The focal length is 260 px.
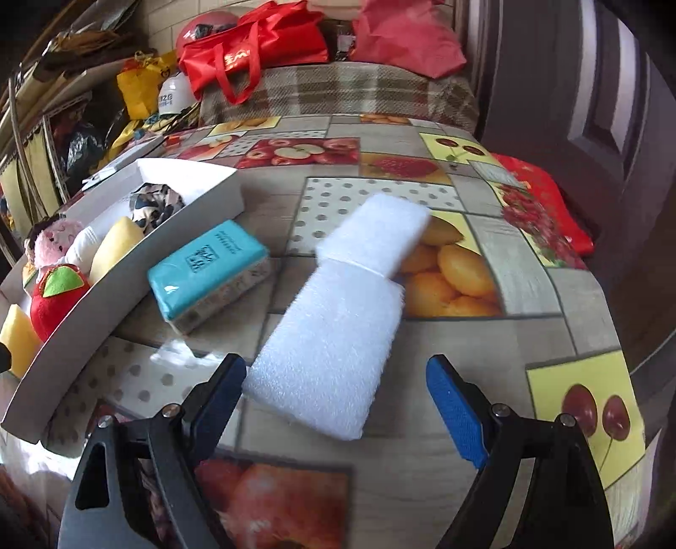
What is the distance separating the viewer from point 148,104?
567mm

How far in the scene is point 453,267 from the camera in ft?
0.58

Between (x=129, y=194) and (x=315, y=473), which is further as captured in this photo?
(x=129, y=194)

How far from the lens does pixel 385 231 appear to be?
17.3 centimetres

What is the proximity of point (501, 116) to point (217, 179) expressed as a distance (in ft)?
2.20

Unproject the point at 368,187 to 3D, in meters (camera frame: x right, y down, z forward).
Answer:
(0.033, -0.099, 0.249)

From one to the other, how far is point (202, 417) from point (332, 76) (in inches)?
26.94

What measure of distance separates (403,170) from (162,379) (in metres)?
0.30

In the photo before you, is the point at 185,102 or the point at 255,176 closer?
the point at 255,176

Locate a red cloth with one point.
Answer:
[545,203]

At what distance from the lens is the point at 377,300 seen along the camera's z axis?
136 millimetres

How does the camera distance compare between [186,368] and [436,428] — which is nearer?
[436,428]

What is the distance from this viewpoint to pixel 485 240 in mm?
195

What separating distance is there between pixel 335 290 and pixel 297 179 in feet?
0.58

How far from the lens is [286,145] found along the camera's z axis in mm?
343

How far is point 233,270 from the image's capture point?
142 mm

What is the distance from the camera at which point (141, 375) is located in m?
0.12

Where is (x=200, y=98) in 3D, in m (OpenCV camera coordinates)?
(-0.383, -0.535, 0.525)

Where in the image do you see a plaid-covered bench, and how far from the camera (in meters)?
(338, 93), 0.512 meters
